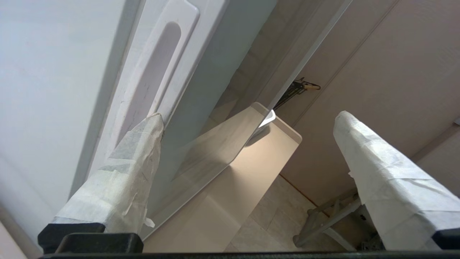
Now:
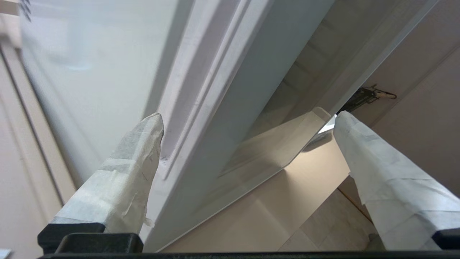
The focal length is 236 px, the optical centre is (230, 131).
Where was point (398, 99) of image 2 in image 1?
[321, 90]
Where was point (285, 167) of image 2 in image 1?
[230, 163]
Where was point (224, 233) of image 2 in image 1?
[179, 235]
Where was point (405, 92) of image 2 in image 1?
[327, 84]
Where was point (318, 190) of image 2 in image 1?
[261, 180]
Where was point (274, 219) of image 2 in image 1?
[225, 213]
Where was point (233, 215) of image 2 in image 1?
[185, 216]
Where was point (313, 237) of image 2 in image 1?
[261, 222]
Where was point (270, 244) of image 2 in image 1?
[223, 236]
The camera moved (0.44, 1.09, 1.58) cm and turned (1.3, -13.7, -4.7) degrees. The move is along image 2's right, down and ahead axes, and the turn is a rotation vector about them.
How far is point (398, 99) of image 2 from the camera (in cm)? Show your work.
In image 1: (321, 90)
Lens distortion: small
With the camera's turn undone = (321, 90) rotated by (-1.3, 13.7, 4.7) degrees = (397, 101)
Parallax in y = 101 - 99 = 2 px, too small to triangulate
Estimated depth ≈ 163.6 cm
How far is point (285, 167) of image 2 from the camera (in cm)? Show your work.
In image 1: (230, 163)
Lens distortion: small
With the camera's turn undone = (230, 163) rotated by (-1.3, 13.7, 4.7) degrees = (285, 172)
Parallax in y = 172 - 167 = 5 px, too small to triangulate
Estimated depth ≈ 55.6 cm
